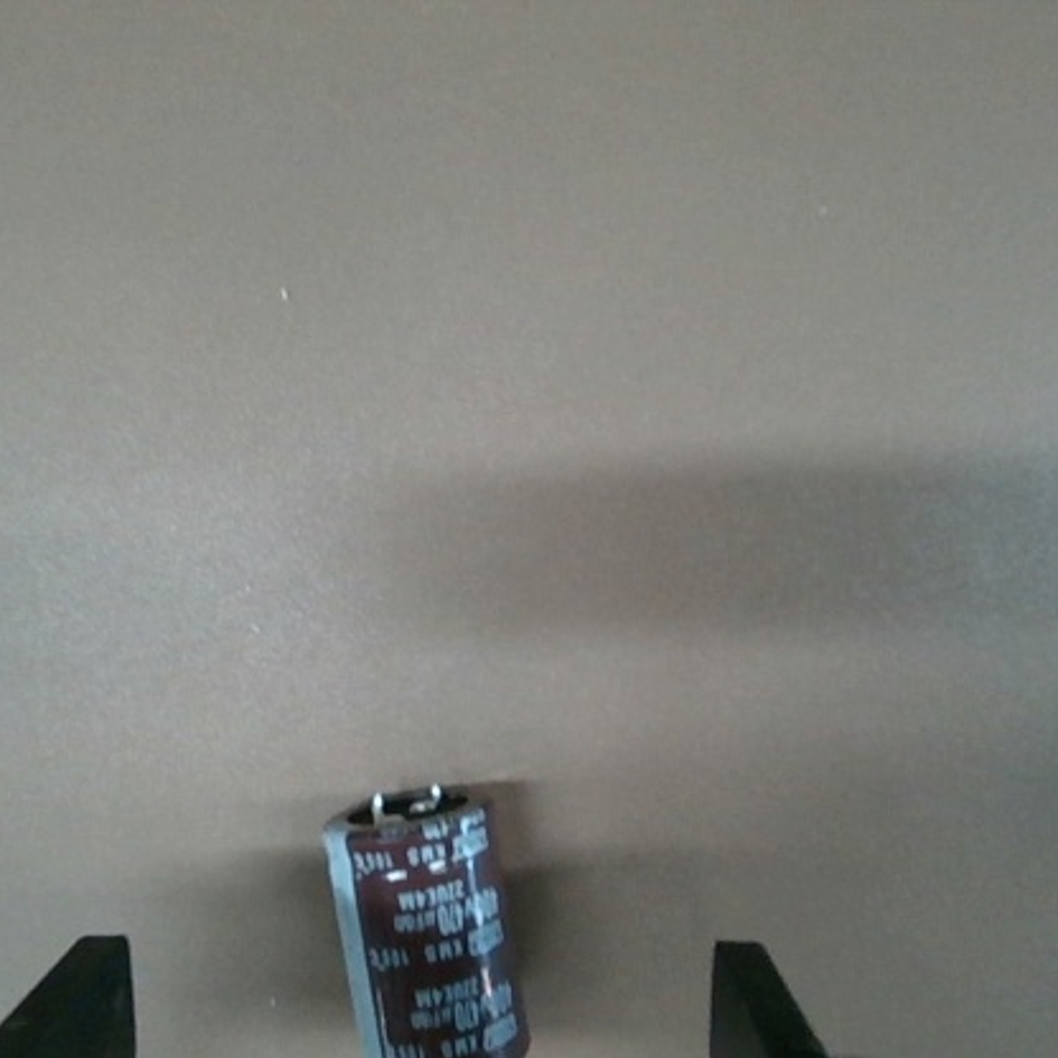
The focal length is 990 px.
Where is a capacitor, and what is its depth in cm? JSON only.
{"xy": [420, 909], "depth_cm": 15.9}
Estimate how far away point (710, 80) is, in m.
0.175
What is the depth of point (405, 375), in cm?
18.2
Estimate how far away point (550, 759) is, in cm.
18.4
